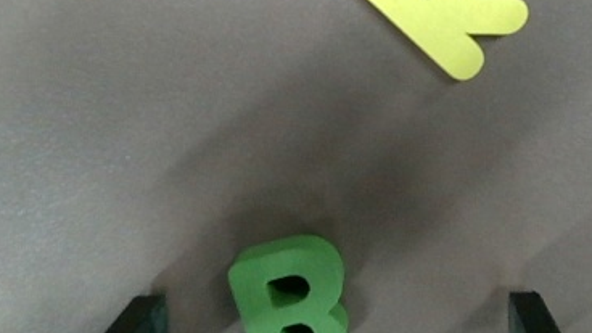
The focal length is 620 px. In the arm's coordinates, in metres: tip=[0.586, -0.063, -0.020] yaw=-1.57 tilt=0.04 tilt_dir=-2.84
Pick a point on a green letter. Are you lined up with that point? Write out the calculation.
Green letter: at (285, 280)
Spot straight below the gripper: (338, 308)
Error right in the picture ≈ -0.011 m
Error up in the picture ≈ 0.015 m
Picture right, in the arm's axes = (cos(yaw), sin(yaw)) = (cos(-1.57), sin(-1.57)) = (0.001, -1.000)
Picture up, in the arm's axes = (-sin(yaw), cos(yaw)) = (1.000, 0.001)
Move = error right * picture right + error up * picture up = -0.011 * (0.001, -1.000) + 0.015 * (1.000, 0.001) = (0.015, 0.011) m
New position = tip + move = (0.586, -0.063) + (0.015, 0.011) = (0.601, -0.052) m
Length of the move = sqrt(0.015^2 + 0.011^2) = 0.019 m
Lined up (within 0.02 m)? 0.019 < 0.02, so yes
